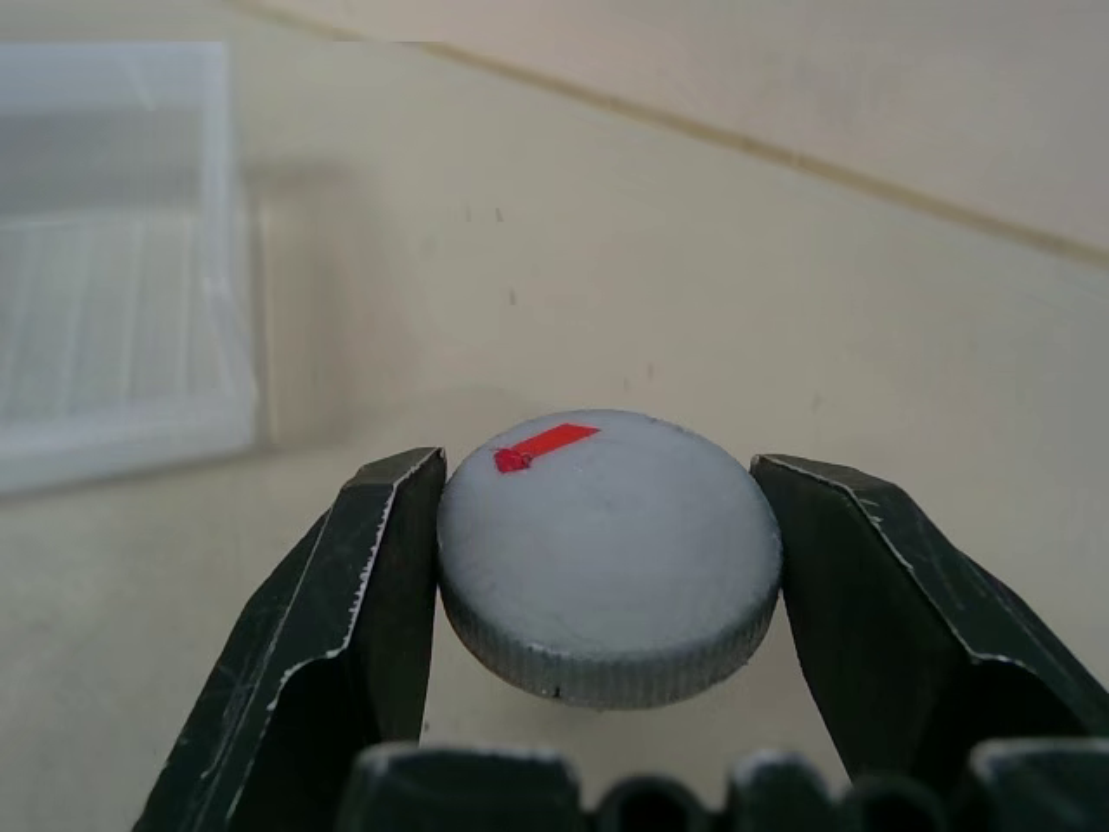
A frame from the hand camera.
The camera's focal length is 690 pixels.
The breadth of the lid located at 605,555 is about 0.043 meters.
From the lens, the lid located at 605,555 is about 0.083 meters away.
